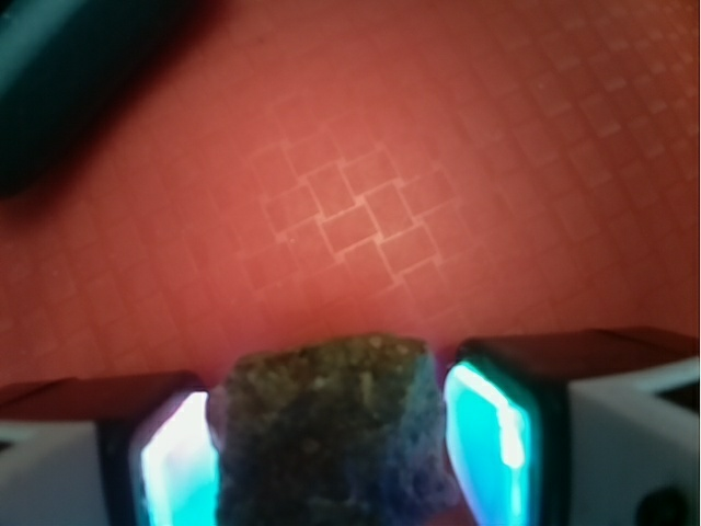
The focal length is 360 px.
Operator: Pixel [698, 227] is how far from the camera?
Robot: 85 mm
